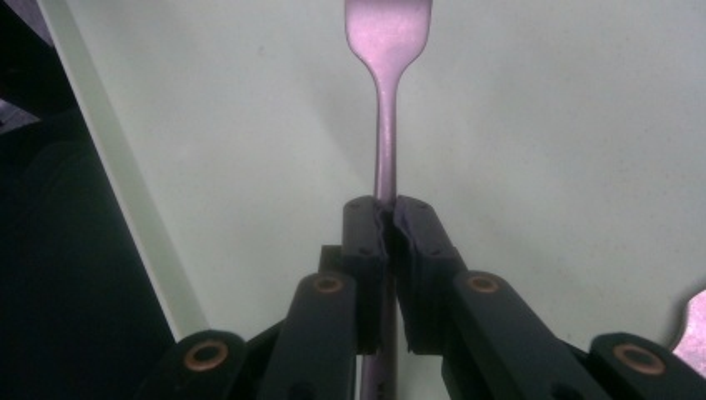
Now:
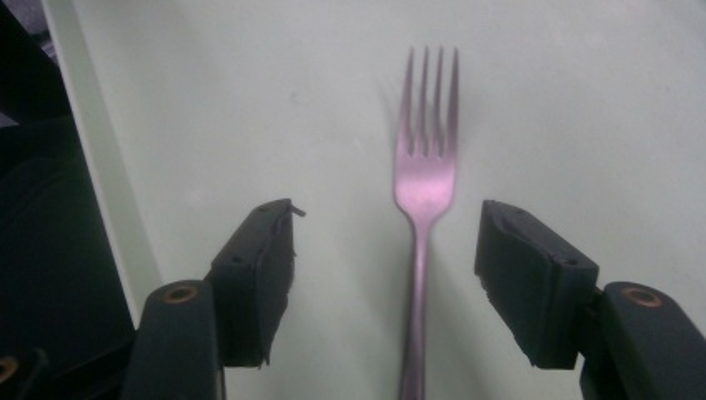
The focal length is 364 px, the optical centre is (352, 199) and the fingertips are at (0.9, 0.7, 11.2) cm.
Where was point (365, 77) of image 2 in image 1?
[323, 20]
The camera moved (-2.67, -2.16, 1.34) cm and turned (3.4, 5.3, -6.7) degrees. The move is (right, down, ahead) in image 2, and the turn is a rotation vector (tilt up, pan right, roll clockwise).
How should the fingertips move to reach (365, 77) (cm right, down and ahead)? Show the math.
Same point in image 1: (323, 20)
Lens distortion: small
Without the rotation = (323, 20) rotated by (-3.4, -5.3, 6.7) degrees = (310, 41)
Shift in x = 310 − 365 = -55 px
Pixels from centre = 310 − 352 = -42 px
Depth = (focal length × move right − pixels from centre × move ahead) ÷ shift = (364 × (-2.67) − (-42) × 1.34) ÷ (-55) = (-971.88 − (-56.28)) ÷ (-55) = -915.6 ÷ (-55) = 16.6 cm
Right of the camera = (x − centre x) × depth ÷ focal length = (365 − 352) × 16.6 ÷ 364 = 0.6 cm
Down from the camera = (y − centre y) × depth ÷ focal length = (77 − 199) × 16.6 ÷ 364 = -5.6 cm
Offset = (right, down, depth) − fingertips = (0.6, -5.6, 16.6) − (0.9, 0.7, 11.2) = (-0.3, -6.3, 5.4) cm
If I closed now, would that point be between the fingertips? no
